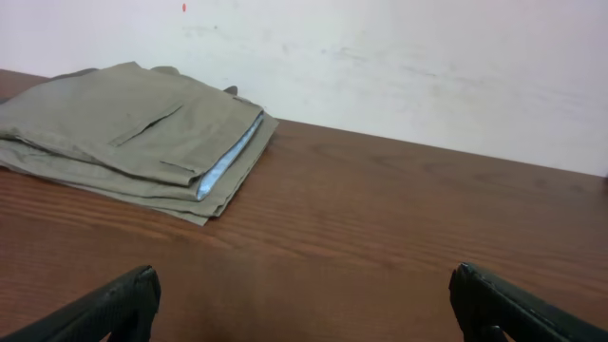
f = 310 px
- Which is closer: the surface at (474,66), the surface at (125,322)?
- the surface at (125,322)
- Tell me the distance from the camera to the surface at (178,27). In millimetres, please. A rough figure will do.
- approximately 513 millimetres
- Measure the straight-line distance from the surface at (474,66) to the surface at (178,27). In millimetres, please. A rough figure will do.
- approximately 521 millimetres
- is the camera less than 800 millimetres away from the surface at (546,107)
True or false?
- true
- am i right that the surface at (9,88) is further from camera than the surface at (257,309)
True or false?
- true
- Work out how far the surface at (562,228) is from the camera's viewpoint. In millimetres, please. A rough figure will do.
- approximately 470 millimetres
